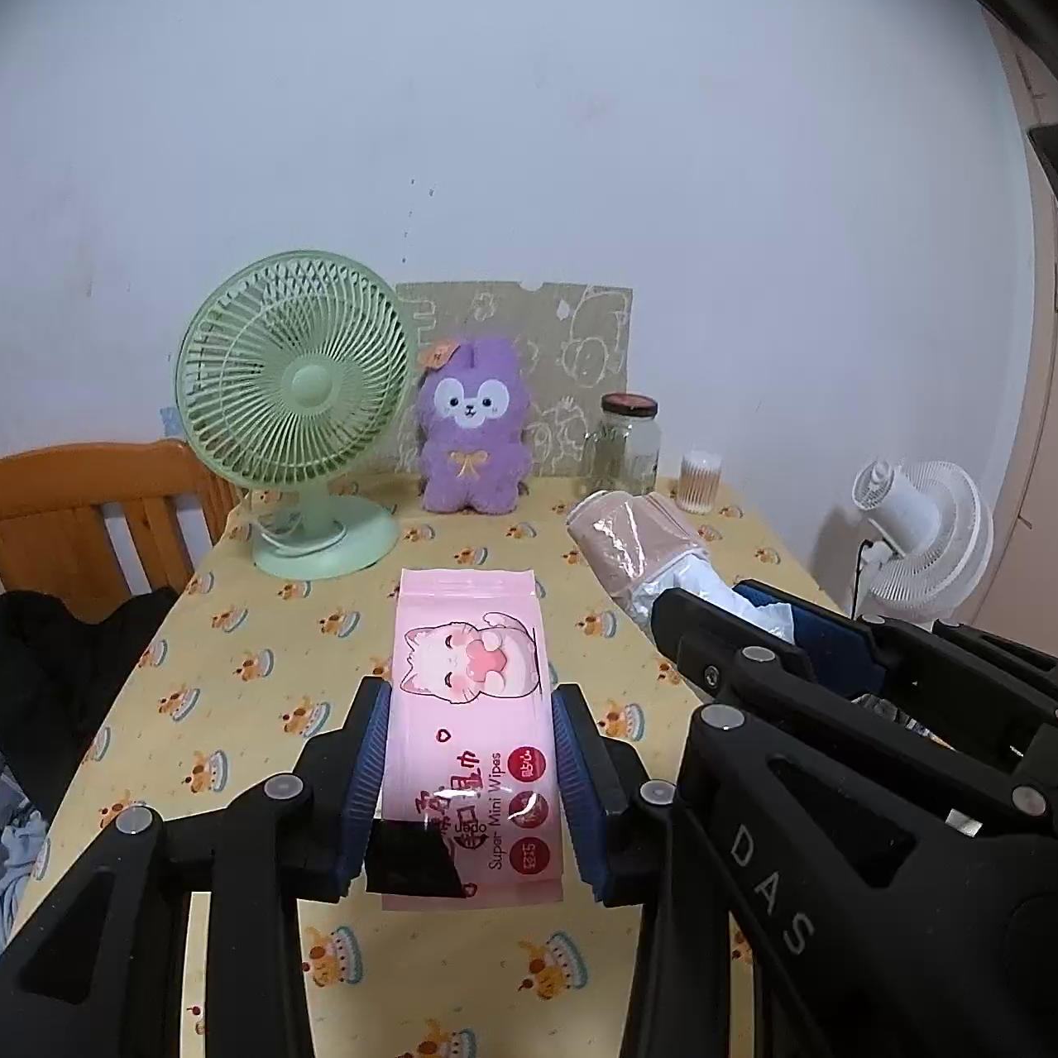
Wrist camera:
1. Would moving the green desk fan a bit to the right, as the camera sees it, bring it sideways closer to the pink pack?
yes
2. Does nudging the purple plush toy on its right side, as the camera sees it, move it closer or farther, relative to the green desk fan?
closer
3. A robot reported the pink pack as the more distant object compared with the purple plush toy. Was that report accurate?
no
4. For the green desk fan and the purple plush toy to be equally far from the camera by moving only the purple plush toy, should the purple plush toy go toward the camera or away from the camera?
toward the camera
5. Does reaching the green desk fan with the camera take a longer move than reaching the pink pack?
yes
